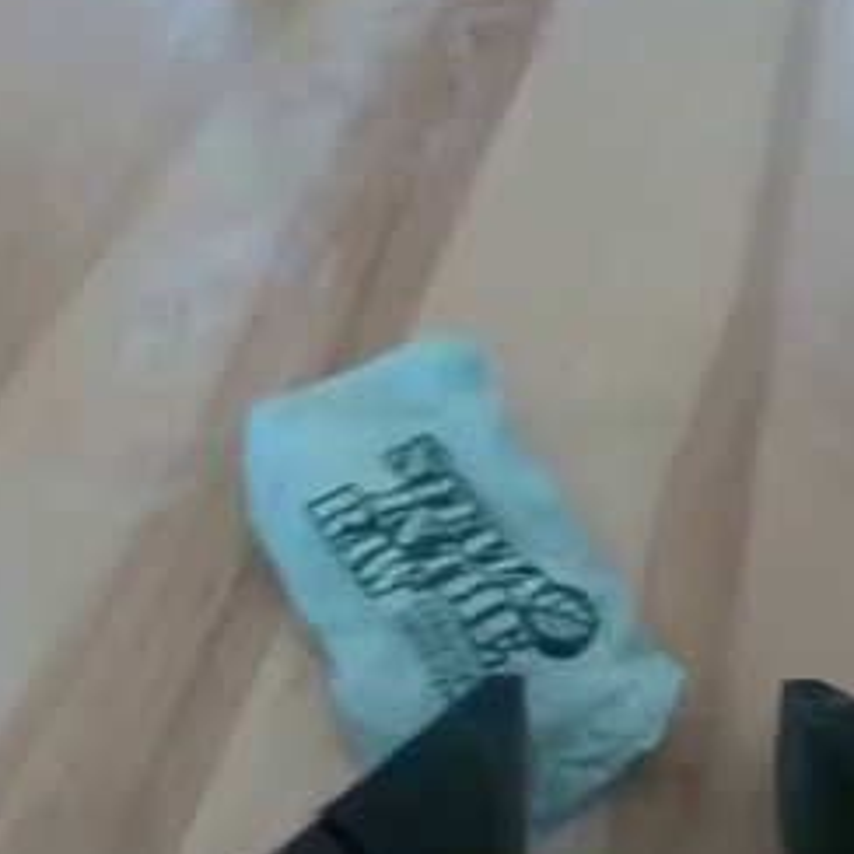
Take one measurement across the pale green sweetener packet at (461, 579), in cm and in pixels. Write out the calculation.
Actual size: about 3.0 cm
Endpoints: (330, 662), (576, 507)
Size in the image = sqrt((576 - 330)^2 + (662 - 507)^2) = 291 px
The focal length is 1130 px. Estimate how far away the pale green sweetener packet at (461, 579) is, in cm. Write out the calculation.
Depth = focal length * actual size / size in the image = 1130 * 3.0 / 291 = 11.6 cm
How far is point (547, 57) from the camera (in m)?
0.18
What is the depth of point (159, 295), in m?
0.14
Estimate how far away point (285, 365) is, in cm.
13.8
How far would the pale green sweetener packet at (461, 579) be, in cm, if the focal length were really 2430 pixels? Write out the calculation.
Depth = focal length * actual size / size in the image = 2430 * 3.0 / 291 = 25.1 cm
